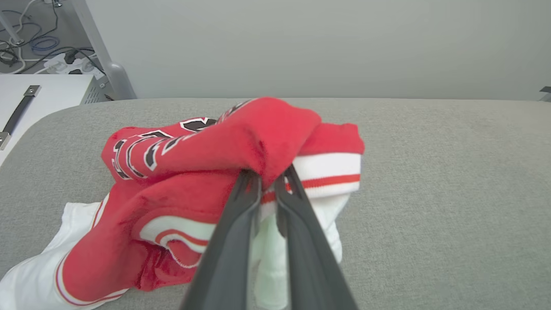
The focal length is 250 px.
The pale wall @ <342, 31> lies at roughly 20.9 inches from the camera.
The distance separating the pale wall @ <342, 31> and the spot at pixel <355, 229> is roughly 16.7 inches.
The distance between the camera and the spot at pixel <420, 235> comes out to 11.7 inches.
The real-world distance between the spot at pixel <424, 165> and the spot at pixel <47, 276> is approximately 17.2 inches.
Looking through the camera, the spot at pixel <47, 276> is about 7.6 inches away.
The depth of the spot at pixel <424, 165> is 14.1 inches.
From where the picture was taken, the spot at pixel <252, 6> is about 18.7 inches away.
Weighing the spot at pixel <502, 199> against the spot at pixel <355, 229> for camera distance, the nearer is the spot at pixel <355, 229>.
